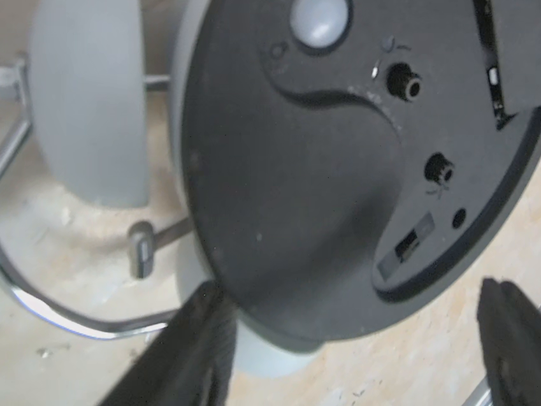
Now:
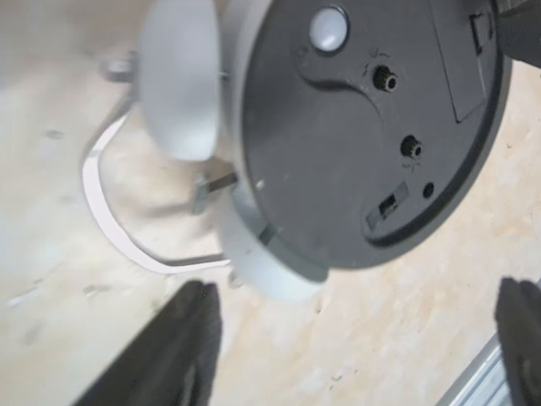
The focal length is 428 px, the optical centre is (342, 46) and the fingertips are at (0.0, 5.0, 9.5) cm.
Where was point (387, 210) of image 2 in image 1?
[405, 251]
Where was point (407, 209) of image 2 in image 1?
[432, 245]
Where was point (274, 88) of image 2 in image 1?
[231, 114]
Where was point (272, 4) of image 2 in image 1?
out of view
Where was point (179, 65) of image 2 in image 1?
[80, 78]
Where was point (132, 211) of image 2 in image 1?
[85, 248]
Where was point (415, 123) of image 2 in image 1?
[444, 137]
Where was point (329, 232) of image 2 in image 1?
[326, 297]
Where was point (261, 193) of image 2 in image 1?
[221, 265]
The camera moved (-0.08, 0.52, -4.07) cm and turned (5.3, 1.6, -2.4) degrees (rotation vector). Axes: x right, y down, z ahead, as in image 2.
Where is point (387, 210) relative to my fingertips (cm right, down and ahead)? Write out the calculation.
Same point in image 1: (405, 251)
Lens distortion: small
Corrected for the turn = (405, 251) rotated by (-5.3, -1.6, 2.4) degrees = (386, 304)
Parallax in y = 304 − 210 = 94 px
Pixels from centre = 304 − 46 = 258 px
Depth = (focal length × move down − pixels from centre × move ahead) ÷ parallax = (428 × 0.52 − 258 × (-4.07)) ÷ 94 = (222.56 − (-1050.06)) ÷ 94 = 1272.62 ÷ 94 = 13.5 cm
Right of the camera ≈ 1.4 cm
Down from the camera ≈ 4.8 cm
Offset = (right, down, depth) − fingertips = (1.4, 4.8, 13.5) − (0.0, 5.0, 9.5) = (1.4, -0.2, 4.0) cm
Between the fingers? no
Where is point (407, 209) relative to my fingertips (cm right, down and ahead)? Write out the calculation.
Same point in image 1: (432, 245)
Lens distortion: small
Corrected for the turn = (432, 245) rotated by (-5.3, -1.6, 2.4) degrees = (414, 298)
Parallax in y = 298 − 209 = 89 px
Pixels from centre = 298 − 46 = 252 px
Depth = (focal length × move down − pixels from centre × move ahead) ÷ parallax = (428 × 0.52 − 252 × (-4.07)) ÷ 89 = (222.56 − (-1025.64)) ÷ 89 = 1248.2 ÷ 89 = 14.0 cm
Right of the camera ≈ 2.1 cm
Down from the camera ≈ 5.0 cm
Offset = (right, down, depth) − fingertips = (2.1, 5.0, 14.0) − (0.0, 5.0, 9.5) = (2.1, 0.0, 4.5) cm
Between the fingers? no
